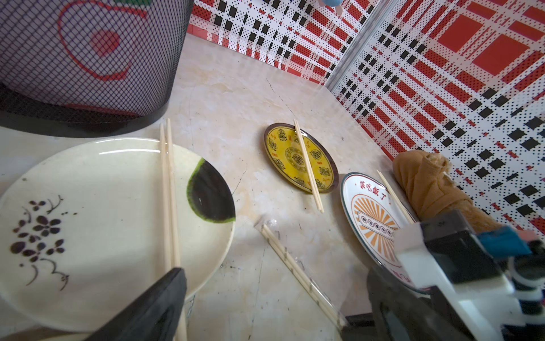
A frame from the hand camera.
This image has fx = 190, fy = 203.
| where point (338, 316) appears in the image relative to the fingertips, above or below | below |
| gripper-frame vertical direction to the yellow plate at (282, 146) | down |
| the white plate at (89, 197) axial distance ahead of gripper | 6.3 cm |
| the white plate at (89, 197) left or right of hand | left |
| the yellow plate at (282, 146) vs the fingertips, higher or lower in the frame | higher |
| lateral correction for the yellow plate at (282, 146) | right |
